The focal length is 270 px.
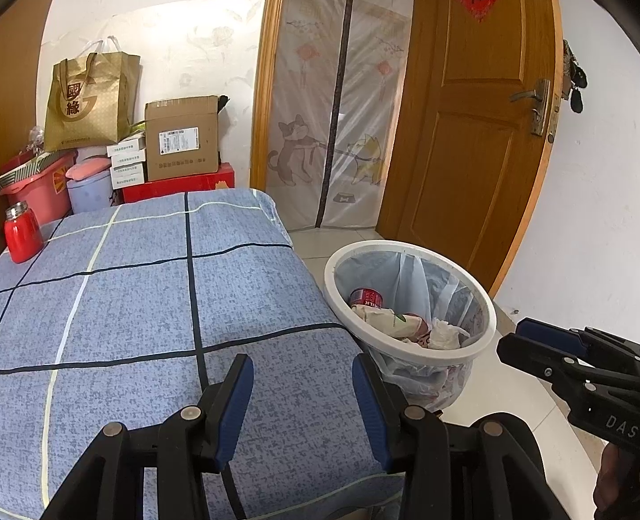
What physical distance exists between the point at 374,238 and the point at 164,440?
1.657m

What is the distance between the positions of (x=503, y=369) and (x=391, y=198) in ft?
3.566

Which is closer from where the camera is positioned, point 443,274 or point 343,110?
point 443,274

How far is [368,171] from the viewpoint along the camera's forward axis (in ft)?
5.056

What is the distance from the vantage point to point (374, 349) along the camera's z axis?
0.849 feet

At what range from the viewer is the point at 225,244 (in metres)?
0.366

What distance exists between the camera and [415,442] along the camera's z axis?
5.9 cm

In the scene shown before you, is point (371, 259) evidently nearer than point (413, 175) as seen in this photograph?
Yes

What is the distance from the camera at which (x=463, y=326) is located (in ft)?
1.212

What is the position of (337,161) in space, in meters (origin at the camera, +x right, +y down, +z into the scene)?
(0.100, -0.544, 1.446)

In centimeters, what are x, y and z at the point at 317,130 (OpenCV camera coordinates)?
(-0.8, -67.5, 130.9)

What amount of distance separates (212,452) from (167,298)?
24.9 centimetres

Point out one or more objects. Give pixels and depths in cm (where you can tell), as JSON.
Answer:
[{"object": "flask", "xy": [22, 233]}, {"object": "tablecloth", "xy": [130, 315], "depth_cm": 23.3}]

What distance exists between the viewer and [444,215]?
102.9 centimetres

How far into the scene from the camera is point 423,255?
17.12 inches

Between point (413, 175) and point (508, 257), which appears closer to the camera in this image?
point (508, 257)

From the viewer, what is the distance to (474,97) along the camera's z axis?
30.14 inches

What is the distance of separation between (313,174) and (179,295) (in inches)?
50.62
